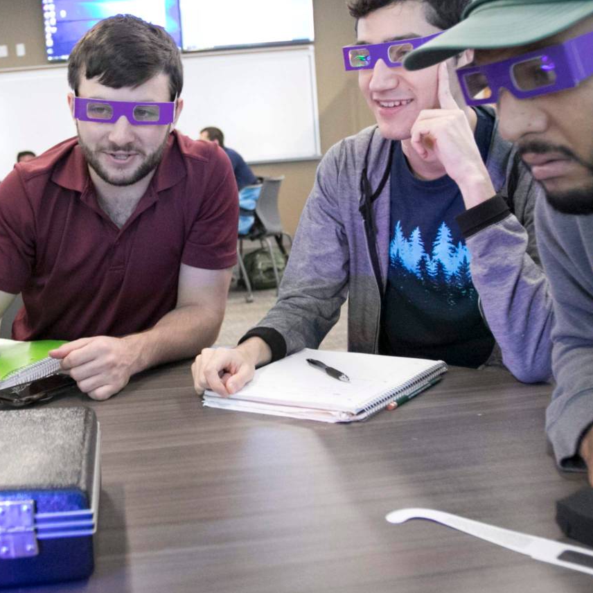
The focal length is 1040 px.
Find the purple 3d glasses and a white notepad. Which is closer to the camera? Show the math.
Purple 3d glasses: pixel (564, 59), depth ≈ 78.2 cm
White notepad: pixel (328, 392), depth ≈ 109.2 cm
Compare the depths: 78.2 < 109.2
Answer: purple 3d glasses
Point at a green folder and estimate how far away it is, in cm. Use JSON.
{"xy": [4, 359], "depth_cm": 139.1}
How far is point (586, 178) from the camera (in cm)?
82.2
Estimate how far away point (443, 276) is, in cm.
145.4
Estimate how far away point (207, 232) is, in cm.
161.1
